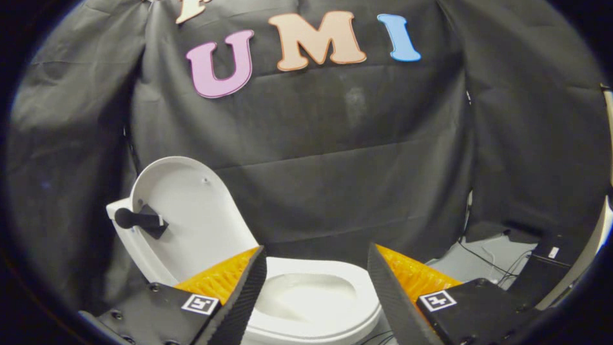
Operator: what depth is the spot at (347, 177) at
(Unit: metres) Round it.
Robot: 0.77
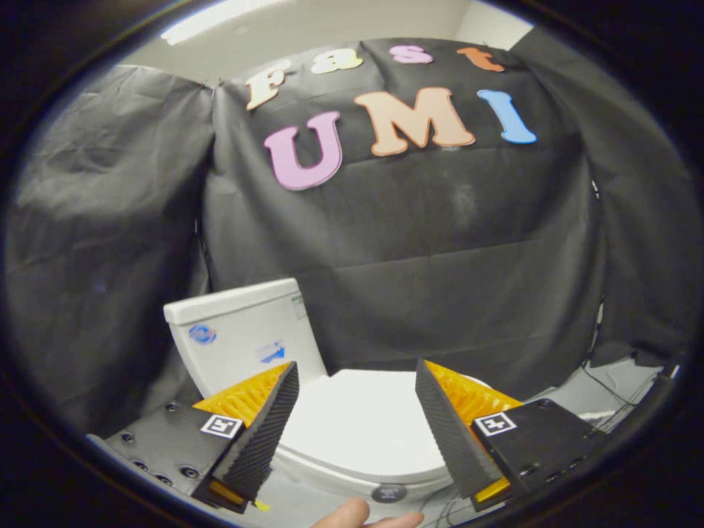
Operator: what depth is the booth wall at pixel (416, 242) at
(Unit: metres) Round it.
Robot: 0.69
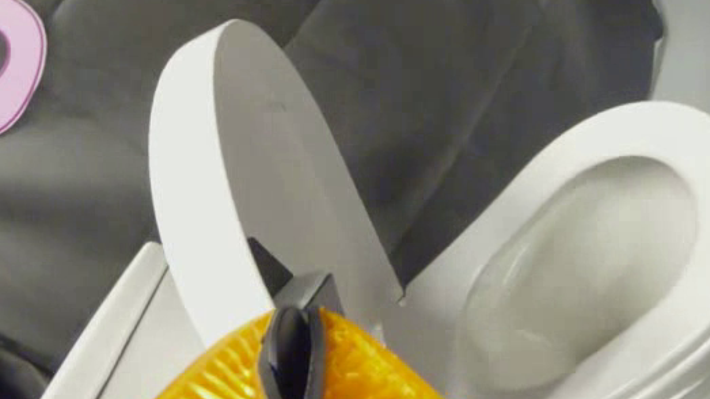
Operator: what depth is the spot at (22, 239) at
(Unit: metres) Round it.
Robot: 0.59
